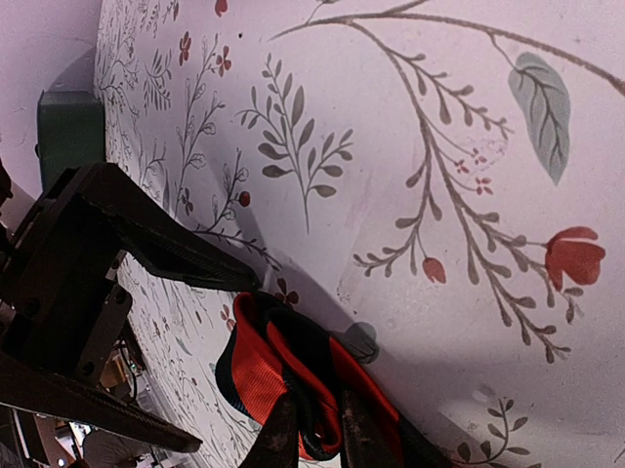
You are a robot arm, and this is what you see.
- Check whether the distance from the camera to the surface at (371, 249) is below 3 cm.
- No.
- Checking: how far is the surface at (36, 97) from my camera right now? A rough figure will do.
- Around 39 cm.
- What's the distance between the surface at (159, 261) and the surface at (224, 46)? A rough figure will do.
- Around 10 cm.
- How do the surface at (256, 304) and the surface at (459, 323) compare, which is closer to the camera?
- The surface at (459, 323).
